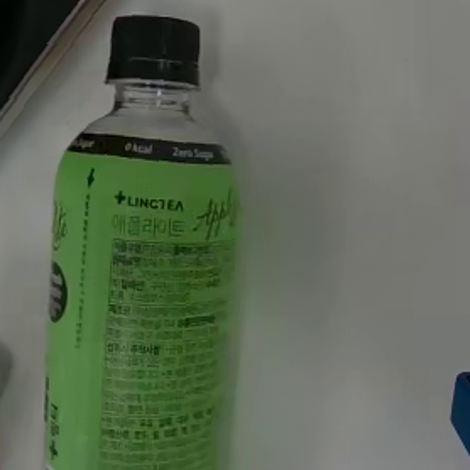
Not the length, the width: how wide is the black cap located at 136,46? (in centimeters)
2.8
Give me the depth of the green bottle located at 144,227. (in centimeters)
20.0
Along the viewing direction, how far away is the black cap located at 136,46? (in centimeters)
21.3
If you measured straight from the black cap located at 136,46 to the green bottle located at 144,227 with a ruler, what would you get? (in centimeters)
5.9
